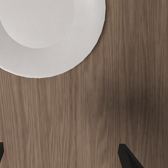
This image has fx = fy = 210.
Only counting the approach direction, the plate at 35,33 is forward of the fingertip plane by 16 centimeters.
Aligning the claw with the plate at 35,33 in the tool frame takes 3 centimeters to the left and 3 centimeters up.
